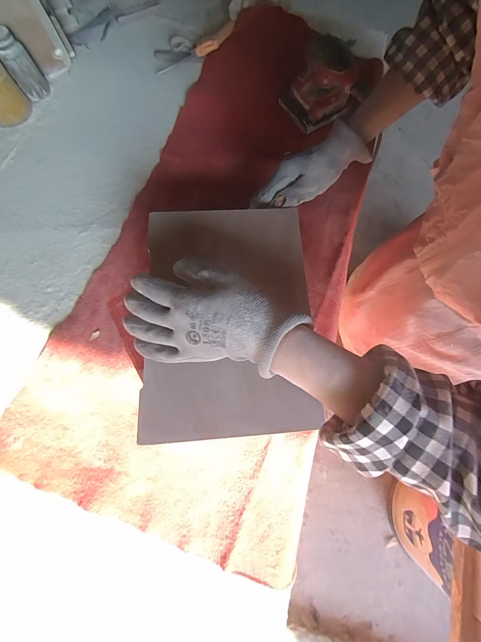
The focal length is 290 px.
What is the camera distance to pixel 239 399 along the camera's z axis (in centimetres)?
33.0

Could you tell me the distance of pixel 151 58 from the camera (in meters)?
0.56

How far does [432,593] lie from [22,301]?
4.879 ft

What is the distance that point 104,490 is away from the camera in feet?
1.39

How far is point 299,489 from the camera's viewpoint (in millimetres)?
431

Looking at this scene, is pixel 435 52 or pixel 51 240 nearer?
pixel 435 52

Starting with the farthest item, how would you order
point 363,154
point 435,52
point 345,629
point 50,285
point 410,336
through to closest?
1. point 345,629
2. point 410,336
3. point 50,285
4. point 363,154
5. point 435,52

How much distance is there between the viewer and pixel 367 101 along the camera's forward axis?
1.039ft

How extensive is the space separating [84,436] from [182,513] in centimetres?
16.8

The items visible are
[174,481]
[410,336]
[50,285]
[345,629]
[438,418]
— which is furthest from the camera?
[345,629]

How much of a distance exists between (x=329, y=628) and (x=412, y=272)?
1217 mm

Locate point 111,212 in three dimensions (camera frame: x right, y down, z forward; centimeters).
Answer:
(-23.1, -20.3, 50.2)

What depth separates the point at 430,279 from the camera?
30.1cm

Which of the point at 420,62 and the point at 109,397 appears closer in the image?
the point at 420,62

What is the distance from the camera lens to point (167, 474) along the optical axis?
1.423 feet

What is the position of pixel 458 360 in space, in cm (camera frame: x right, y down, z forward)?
(36.3, 5.7, 47.3)

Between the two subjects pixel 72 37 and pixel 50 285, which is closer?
pixel 50 285

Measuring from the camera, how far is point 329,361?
23.3 cm

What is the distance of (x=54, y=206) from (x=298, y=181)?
1.434 ft

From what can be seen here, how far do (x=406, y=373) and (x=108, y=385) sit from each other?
395 millimetres

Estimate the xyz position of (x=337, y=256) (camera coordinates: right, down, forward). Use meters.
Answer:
(0.172, -0.120, 0.480)

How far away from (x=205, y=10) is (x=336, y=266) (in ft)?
2.43

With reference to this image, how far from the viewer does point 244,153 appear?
1.696ft
